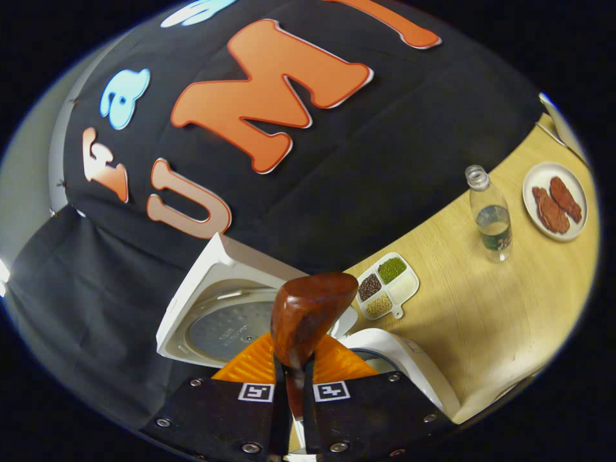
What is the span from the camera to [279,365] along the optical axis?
3.34 inches

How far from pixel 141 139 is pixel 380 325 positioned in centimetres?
78.4

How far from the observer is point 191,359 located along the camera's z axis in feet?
0.628

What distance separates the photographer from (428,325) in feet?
1.047

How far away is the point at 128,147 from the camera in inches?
13.72

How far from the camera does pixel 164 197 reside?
47.5 cm

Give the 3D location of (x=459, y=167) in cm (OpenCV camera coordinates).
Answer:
(37.0, -17.6, 37.8)

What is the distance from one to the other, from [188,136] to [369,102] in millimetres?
391

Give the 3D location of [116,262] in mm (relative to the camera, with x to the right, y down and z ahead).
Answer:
(-726, 134, 522)

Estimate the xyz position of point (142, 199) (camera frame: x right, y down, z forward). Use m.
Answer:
(-0.499, -0.113, 0.474)

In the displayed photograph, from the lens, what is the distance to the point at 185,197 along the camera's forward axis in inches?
18.79

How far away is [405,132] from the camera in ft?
1.140

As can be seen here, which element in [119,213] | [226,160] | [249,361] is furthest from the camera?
[119,213]

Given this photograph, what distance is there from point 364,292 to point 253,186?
0.408m

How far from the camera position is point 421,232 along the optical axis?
0.480 m

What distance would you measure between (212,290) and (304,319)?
10.6 centimetres

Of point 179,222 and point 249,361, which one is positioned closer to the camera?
point 249,361

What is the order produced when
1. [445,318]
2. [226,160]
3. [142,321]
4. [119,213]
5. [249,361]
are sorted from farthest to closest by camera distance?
[142,321]
[119,213]
[226,160]
[445,318]
[249,361]

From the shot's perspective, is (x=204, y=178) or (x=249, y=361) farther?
(x=204, y=178)

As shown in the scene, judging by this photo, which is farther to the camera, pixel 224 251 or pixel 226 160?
pixel 226 160

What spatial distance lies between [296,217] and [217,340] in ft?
1.236

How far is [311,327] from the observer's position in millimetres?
80

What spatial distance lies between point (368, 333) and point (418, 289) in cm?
23.3
